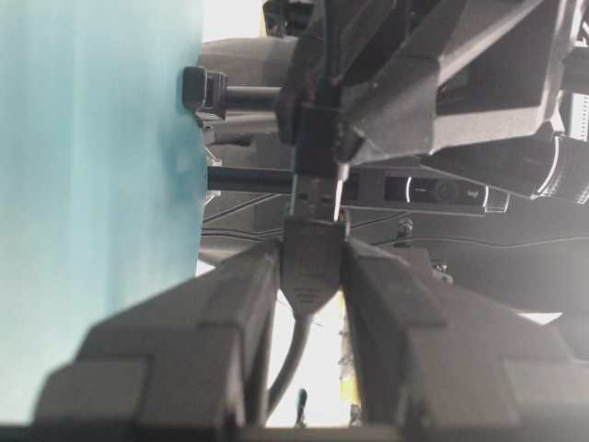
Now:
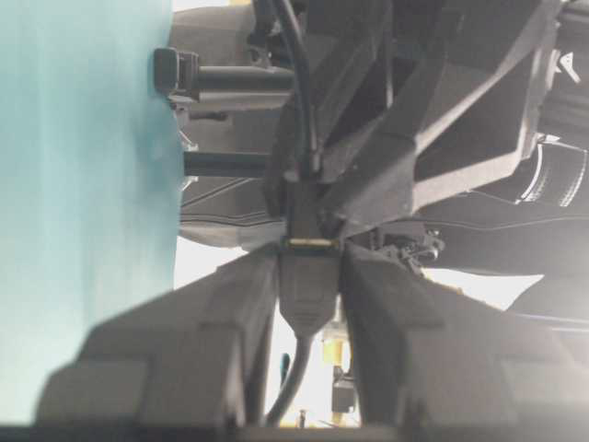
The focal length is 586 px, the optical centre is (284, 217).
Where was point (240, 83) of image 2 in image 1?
[265, 103]
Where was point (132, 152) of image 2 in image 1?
[159, 163]
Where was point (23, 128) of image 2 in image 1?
[59, 130]
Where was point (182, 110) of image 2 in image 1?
[208, 129]
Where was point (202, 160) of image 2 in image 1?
[225, 175]
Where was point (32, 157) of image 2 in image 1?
[66, 158]
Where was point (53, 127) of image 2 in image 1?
[87, 132]
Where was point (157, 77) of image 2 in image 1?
[186, 94]
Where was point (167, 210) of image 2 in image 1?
[190, 222]
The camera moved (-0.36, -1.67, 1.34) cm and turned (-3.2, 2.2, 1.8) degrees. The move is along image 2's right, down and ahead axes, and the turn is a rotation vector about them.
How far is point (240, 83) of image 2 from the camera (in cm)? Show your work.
Same point in image 1: (265, 103)
Lens distortion: small
Without the rotation = (265, 103) rotated by (3.2, -2.2, -1.8) degrees = (238, 69)
Parallax in y = 69 - 83 = -14 px
Pixels from centre = 69 - 217 = -148 px
Depth = (focal length · move down - pixels from centre · move ahead) / parallax = (586 · (-1.67) - (-148) · 1.34) / (-14) = (-978.62 - (-198.32)) / (-14) = -780.3 / (-14) = 55.7 cm
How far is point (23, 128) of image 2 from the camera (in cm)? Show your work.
Same point in image 1: (59, 130)
Lens distortion: small
Without the rotation = (59, 130) rotated by (3.2, -2.2, -1.8) degrees = (27, 102)
Parallax in y = 102 - 128 = -26 px
Pixels from centre = 102 - 217 = -115 px
Depth = (focal length · move down - pixels from centre · move ahead) / parallax = (586 · (-1.67) - (-115) · 1.34) / (-26) = (-978.62 - (-154.1)) / (-26) = -824.52 / (-26) = 31.7 cm
